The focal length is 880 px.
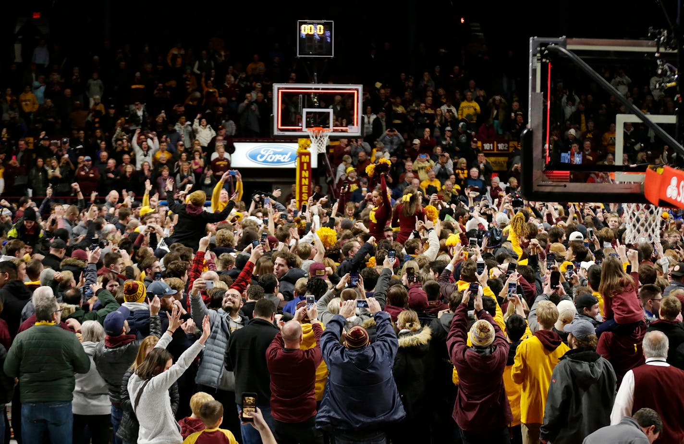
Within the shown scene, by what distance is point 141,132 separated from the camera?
22.5 m

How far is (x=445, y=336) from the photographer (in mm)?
7828

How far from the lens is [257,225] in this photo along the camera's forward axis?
42.0 ft

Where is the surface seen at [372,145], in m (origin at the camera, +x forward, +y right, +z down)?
(23.86, 0.82, -2.06)

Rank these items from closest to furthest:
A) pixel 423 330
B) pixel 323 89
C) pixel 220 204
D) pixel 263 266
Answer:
1. pixel 423 330
2. pixel 263 266
3. pixel 220 204
4. pixel 323 89

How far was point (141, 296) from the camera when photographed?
341 inches

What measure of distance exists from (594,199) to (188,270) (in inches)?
208

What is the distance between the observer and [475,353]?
6988 mm

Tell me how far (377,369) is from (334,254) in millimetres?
4733

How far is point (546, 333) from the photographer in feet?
24.5

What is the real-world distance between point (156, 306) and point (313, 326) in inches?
56.0

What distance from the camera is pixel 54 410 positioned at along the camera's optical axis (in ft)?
26.1

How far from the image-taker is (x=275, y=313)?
28.2ft

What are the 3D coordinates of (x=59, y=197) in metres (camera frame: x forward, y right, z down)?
(20.25, -6.47, -0.56)

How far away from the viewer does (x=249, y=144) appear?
2336 centimetres

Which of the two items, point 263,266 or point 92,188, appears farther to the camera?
point 92,188

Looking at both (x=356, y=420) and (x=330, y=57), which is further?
(x=330, y=57)

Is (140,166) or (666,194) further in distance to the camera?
(140,166)

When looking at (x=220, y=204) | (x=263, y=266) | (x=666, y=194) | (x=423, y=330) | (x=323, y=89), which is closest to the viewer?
(x=666, y=194)

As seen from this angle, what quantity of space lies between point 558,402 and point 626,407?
570 millimetres

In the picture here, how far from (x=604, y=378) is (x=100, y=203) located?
1542cm

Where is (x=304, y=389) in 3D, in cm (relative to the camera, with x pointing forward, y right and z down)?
(740, -31, 140)

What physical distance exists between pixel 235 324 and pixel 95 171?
13.9 meters
